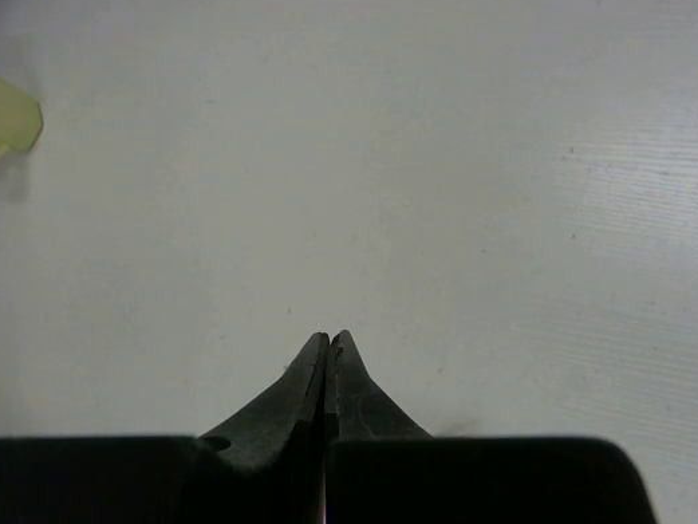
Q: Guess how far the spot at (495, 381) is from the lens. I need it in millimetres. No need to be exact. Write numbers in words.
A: three hundred sixty-four millimetres
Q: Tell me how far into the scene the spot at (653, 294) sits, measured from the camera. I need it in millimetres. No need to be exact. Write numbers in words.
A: three hundred twenty-nine millimetres
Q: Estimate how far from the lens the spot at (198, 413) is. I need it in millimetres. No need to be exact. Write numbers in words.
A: four hundred sixty-seven millimetres
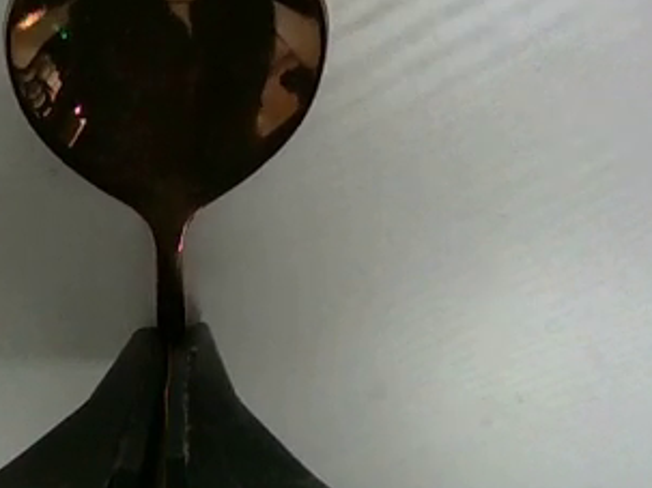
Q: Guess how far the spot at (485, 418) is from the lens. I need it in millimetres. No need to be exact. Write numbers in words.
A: one hundred seventy-nine millimetres
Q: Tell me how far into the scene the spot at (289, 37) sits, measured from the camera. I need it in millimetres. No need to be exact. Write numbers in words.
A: one hundred eight millimetres
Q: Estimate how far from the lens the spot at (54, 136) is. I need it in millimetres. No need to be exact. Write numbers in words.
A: one hundred ten millimetres
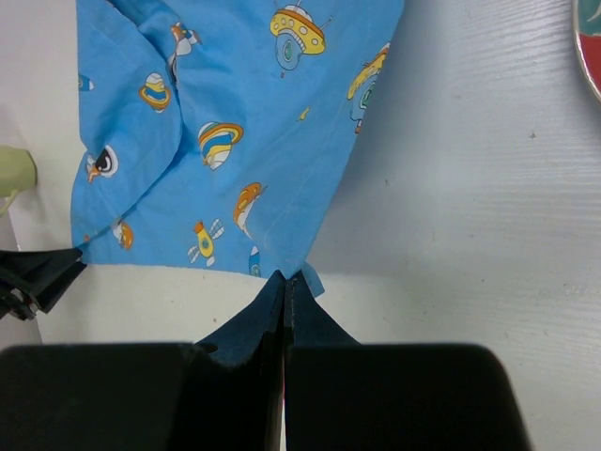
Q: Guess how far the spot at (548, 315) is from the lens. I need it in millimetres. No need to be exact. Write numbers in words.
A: two hundred fourteen millimetres
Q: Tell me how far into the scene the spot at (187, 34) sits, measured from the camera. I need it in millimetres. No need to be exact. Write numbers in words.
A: three hundred millimetres
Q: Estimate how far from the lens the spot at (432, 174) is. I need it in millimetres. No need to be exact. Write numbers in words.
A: two hundred thirty-one millimetres
